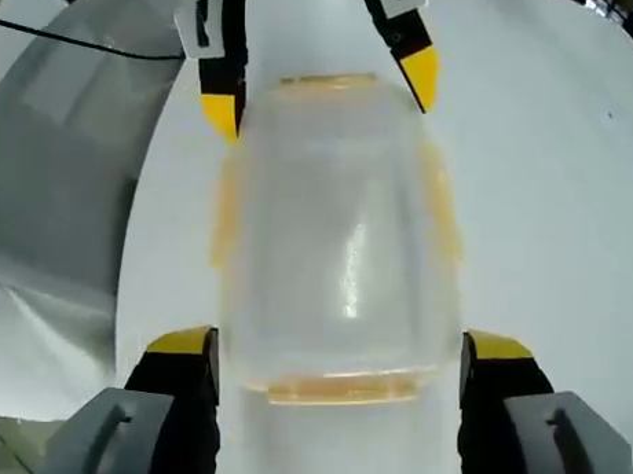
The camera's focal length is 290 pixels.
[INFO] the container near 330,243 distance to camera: 18.9 cm
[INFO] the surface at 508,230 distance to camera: 19.6 cm
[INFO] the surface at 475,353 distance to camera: 8.4 cm
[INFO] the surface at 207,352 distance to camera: 9.1 cm
